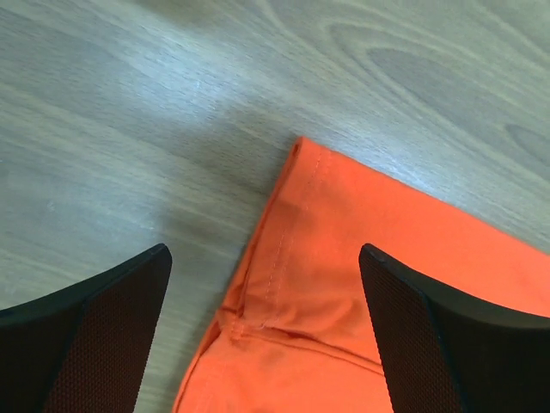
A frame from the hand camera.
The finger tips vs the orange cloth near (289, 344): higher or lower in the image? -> higher
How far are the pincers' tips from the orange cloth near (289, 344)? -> 8.5 cm
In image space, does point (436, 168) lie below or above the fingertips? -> above
